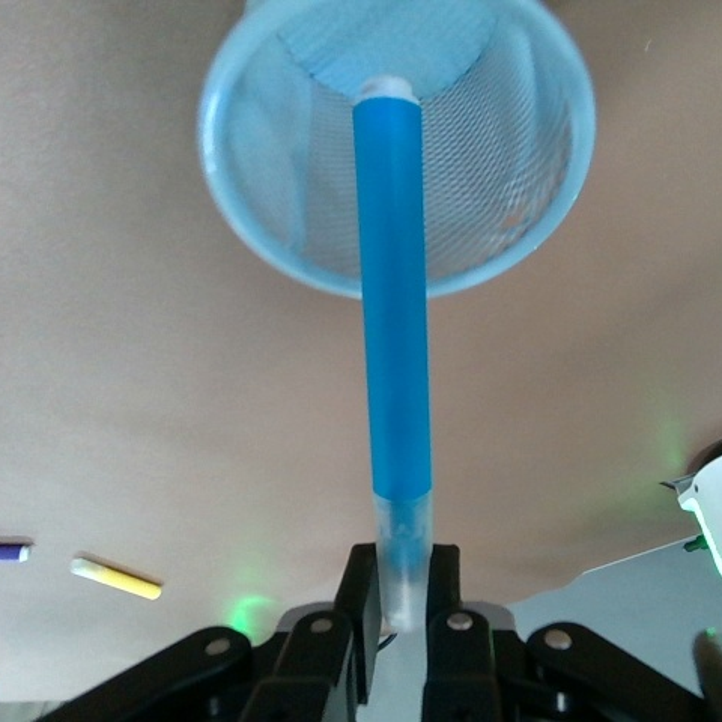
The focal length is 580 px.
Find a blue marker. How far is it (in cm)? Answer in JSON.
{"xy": [394, 300], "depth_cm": 12.9}
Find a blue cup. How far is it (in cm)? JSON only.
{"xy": [531, 179], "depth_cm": 16.1}
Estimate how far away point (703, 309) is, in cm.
34.3
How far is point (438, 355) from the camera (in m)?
0.36
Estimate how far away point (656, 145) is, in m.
0.25
